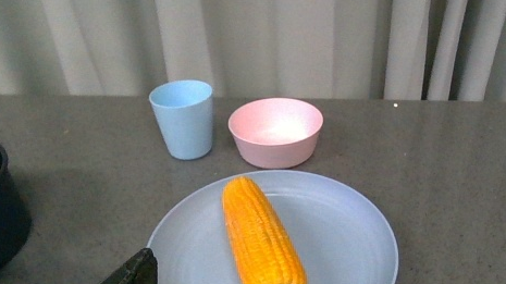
Suppose the plate at (340,233) moved straight down the image without any sideways drift. Would it end up in the left half of the frame?
Answer:
No.
Is it false that the plate at (340,233) sits right of the photo's centre?
Answer:
No.
